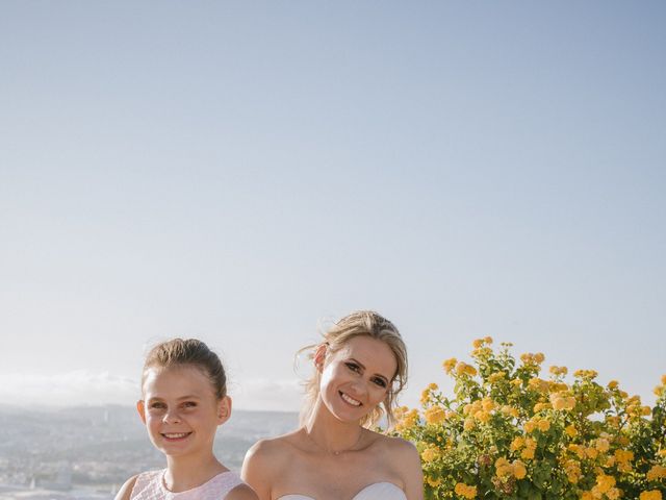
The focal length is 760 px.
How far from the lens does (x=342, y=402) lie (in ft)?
11.8

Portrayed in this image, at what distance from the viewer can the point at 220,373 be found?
115 inches

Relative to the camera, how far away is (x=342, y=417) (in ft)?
11.8

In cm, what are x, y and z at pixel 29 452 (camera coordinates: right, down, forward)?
(-548, 366, 1373)

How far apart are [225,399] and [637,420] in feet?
12.3

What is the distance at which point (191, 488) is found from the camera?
2824 millimetres

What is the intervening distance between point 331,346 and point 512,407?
1849mm

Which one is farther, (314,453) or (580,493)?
(580,493)

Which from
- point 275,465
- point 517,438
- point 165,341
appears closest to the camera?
point 165,341

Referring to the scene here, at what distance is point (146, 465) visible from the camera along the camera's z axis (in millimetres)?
11914

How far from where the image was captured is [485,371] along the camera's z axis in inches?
227

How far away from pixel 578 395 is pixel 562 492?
87 centimetres

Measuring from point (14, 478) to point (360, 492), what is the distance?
34.6 feet

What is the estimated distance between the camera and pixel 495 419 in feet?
15.8

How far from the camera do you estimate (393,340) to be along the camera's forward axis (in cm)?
369

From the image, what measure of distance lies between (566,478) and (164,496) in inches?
114

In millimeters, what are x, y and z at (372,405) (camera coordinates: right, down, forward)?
(186, 741, 3617)

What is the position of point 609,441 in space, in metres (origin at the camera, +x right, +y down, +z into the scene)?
(1.87, 1.30, 5.16)

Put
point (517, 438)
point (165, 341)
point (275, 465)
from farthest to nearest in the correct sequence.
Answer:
point (517, 438) → point (275, 465) → point (165, 341)

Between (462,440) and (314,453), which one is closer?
(314,453)

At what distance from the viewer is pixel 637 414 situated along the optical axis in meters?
5.48

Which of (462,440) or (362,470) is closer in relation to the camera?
(362,470)

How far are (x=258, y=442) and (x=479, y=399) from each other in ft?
8.17
